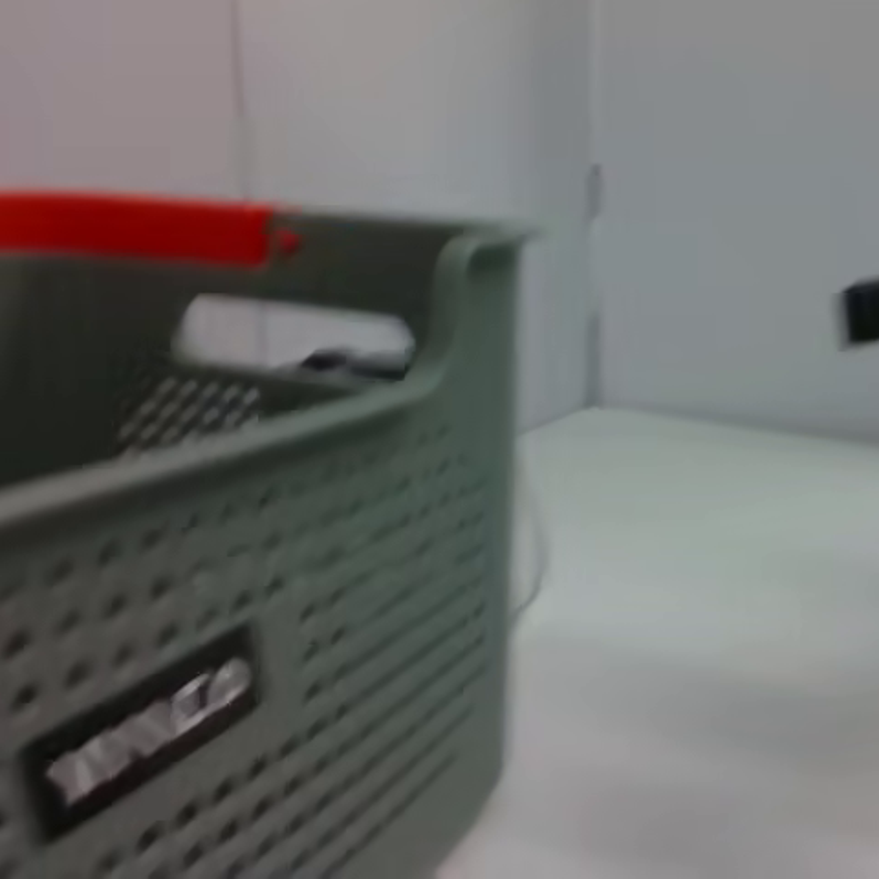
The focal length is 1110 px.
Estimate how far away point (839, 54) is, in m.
0.827
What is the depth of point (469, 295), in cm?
29.5
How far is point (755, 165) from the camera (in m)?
0.869
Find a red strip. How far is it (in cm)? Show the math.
Position in the image: (217, 233)
Edge pixels: (132, 258), (134, 199)
Size in pixels = sqrt((134 - 132)**2 + (258 - 199)**2) = 59 px
Actual size ~ 2.3 cm
Distance = focal length * actual size / size in pixels = 1110 * 2.3 / 59 = 43.3 cm
